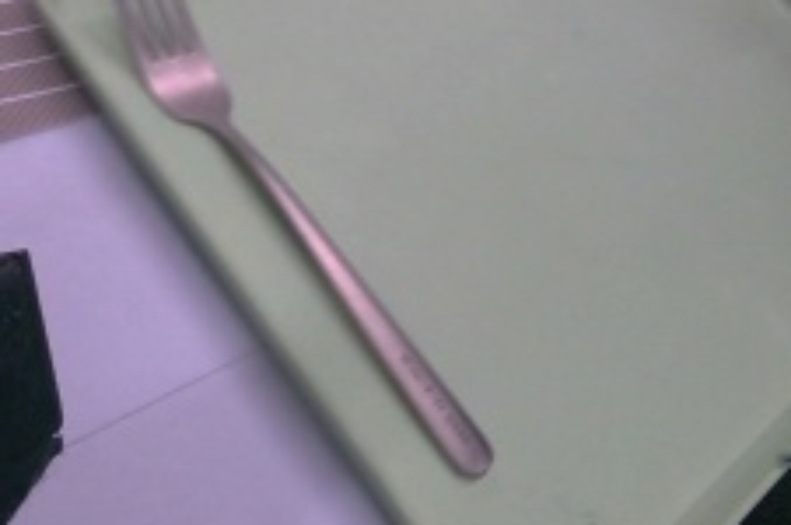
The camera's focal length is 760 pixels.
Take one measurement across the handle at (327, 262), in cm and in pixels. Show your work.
Actual size ≈ 12.9 cm
Opposite edges: (223, 123), (483, 470)
Size in pixels = sqrt((483 - 223)^2 + (470 - 123)^2) = 434 px
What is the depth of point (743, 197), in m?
0.305
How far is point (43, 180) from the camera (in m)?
0.205
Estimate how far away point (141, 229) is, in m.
0.208
